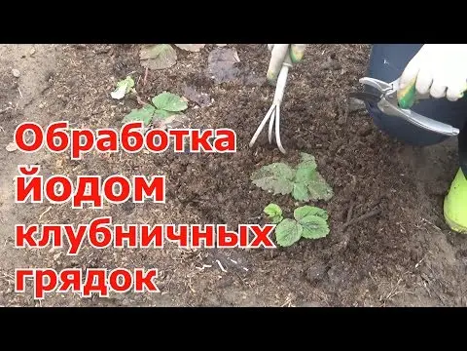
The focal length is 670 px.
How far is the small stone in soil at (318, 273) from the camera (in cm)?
144.2
